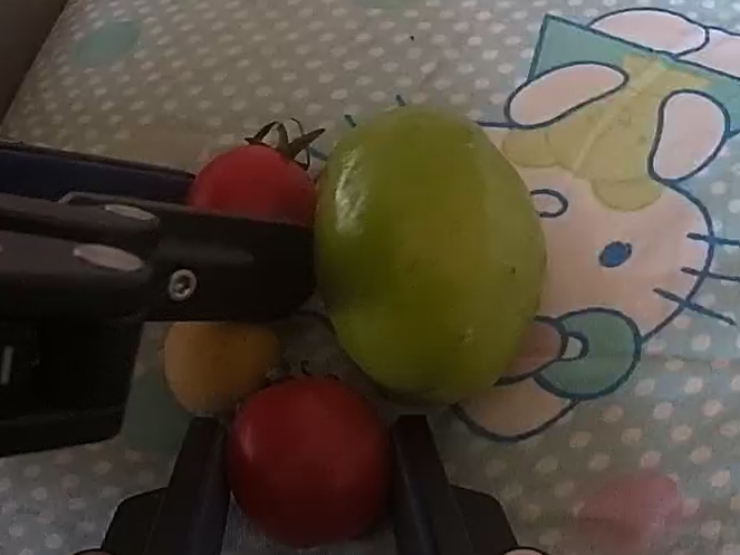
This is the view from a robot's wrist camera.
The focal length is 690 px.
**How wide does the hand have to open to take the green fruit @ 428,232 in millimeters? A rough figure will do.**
40

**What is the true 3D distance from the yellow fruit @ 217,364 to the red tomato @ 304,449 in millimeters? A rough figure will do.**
25

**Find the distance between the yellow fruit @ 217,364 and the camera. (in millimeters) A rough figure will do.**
122

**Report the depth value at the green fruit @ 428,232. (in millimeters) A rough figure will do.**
108

